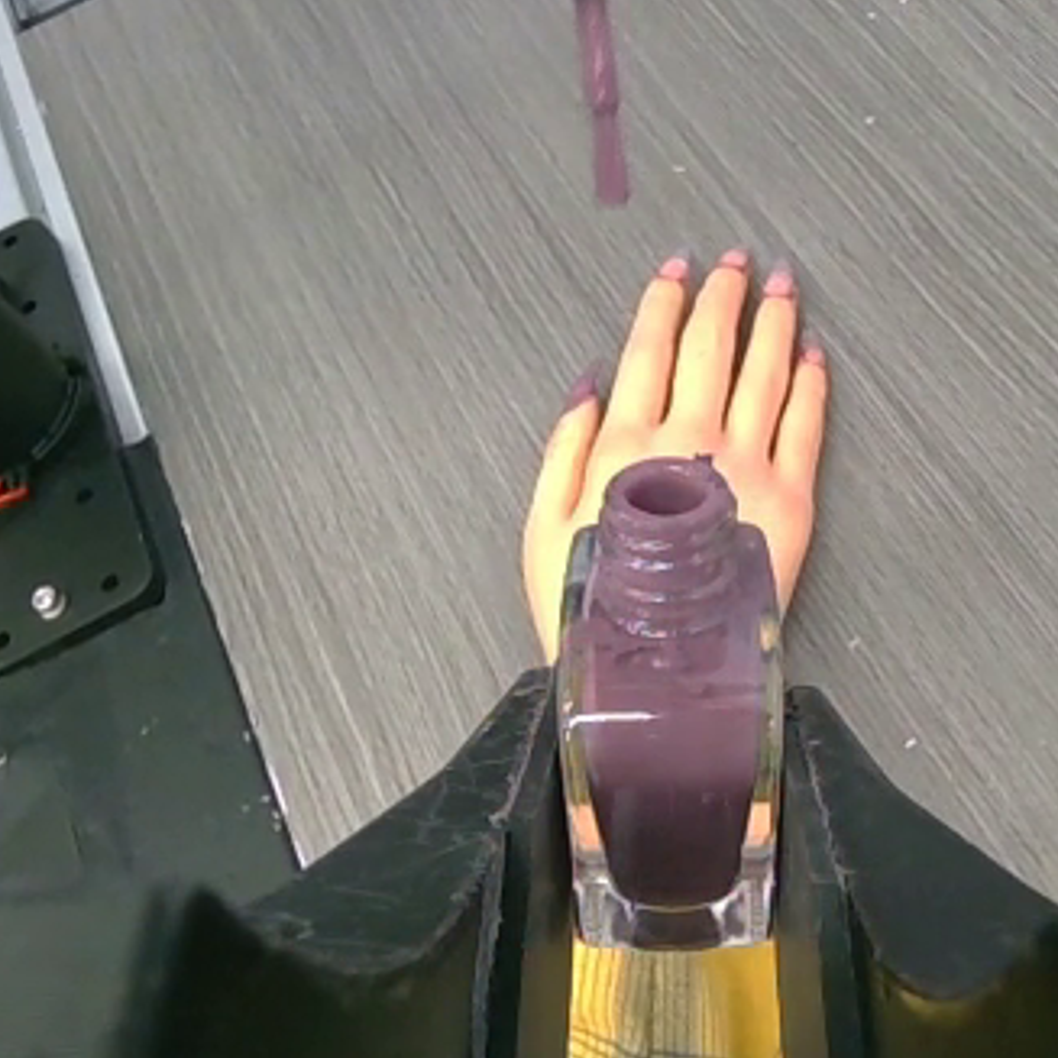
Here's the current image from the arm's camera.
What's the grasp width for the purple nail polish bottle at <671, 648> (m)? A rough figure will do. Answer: 0.02
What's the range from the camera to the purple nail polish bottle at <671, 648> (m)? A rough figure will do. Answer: 0.11
